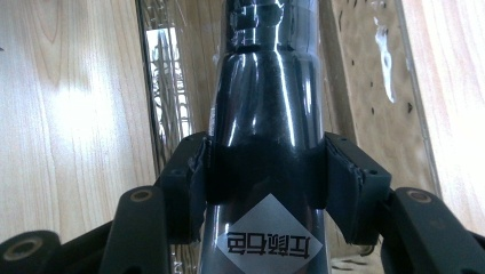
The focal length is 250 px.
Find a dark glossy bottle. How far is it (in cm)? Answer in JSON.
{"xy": [267, 185], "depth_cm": 8.2}
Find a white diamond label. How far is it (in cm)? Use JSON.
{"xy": [268, 244], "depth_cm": 8.1}
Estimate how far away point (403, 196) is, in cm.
6.6
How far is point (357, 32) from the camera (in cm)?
19.1
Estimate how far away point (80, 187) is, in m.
0.207
